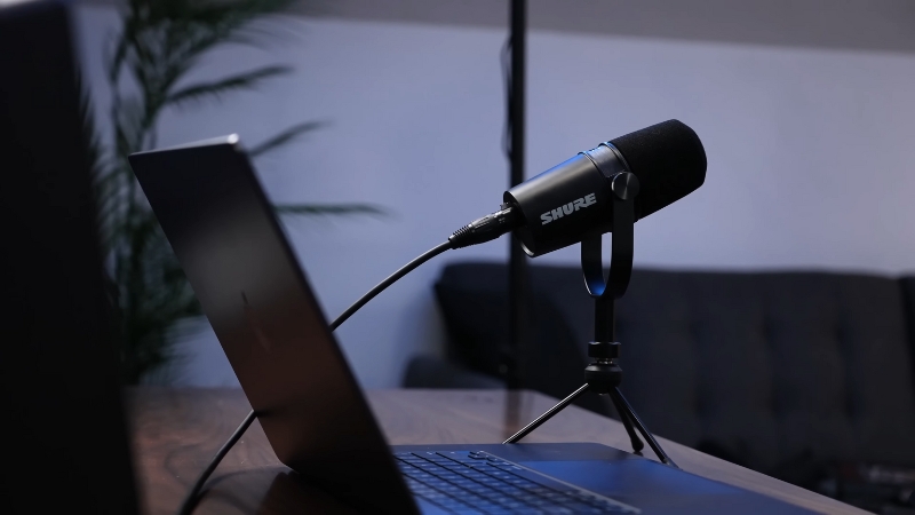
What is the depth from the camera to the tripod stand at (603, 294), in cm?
83.0
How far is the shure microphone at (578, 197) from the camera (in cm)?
79.4
